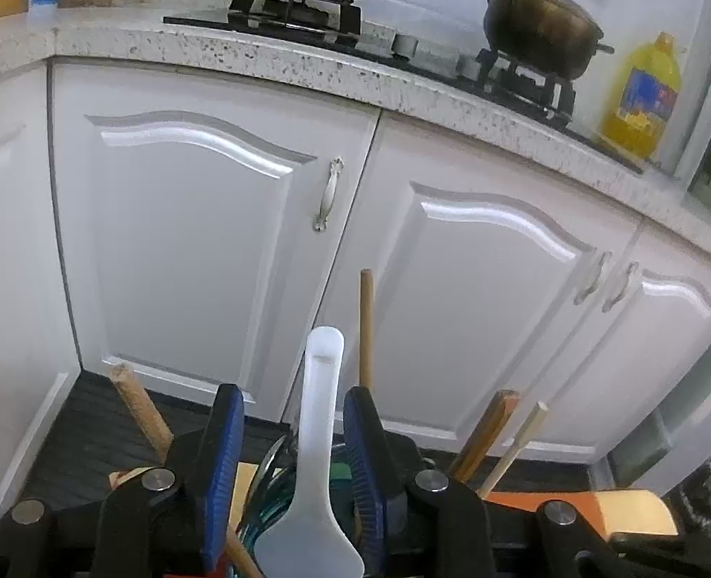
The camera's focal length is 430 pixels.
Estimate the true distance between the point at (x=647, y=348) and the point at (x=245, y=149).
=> 841 mm
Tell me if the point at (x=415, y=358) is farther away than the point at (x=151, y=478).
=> Yes
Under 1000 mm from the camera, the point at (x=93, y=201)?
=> Yes
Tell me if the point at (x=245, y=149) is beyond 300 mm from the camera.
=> Yes
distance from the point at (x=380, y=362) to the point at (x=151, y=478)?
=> 699 mm
